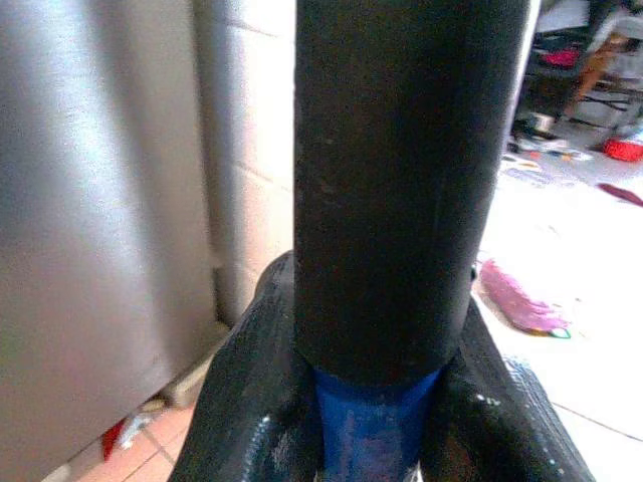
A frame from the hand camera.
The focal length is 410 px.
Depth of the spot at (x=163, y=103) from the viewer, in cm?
I'd say 57.1 cm.
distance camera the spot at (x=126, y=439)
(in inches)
The depth is 32.7 in.
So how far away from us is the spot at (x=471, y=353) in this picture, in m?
The spot at (x=471, y=353) sits about 0.063 m away.
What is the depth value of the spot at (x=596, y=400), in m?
The spot at (x=596, y=400) sits about 1.032 m away.
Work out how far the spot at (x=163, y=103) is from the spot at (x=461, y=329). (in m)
I'd say 0.597 m.
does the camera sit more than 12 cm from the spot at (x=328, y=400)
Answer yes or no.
No
